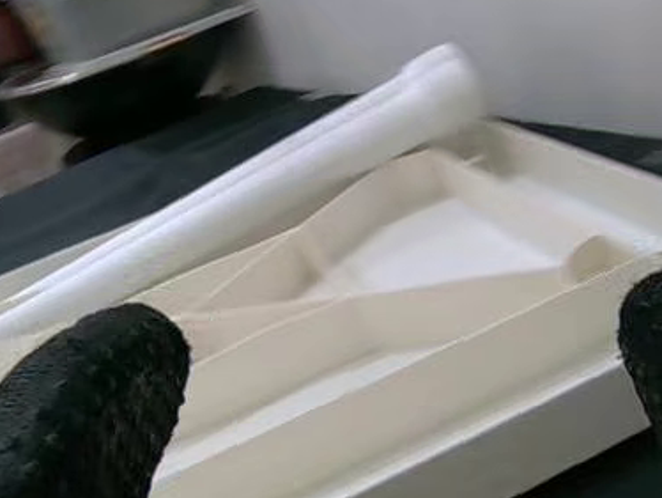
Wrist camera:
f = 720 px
Can you tell how far pixel (432, 70) is from the camera, in cm?
47.2
Now find how far pixel (280, 355) is from pixel (579, 218). (Unit: cm)
18.1
Does the camera see pixel (20, 158) from a shorter distance than pixel (579, 218)?
No
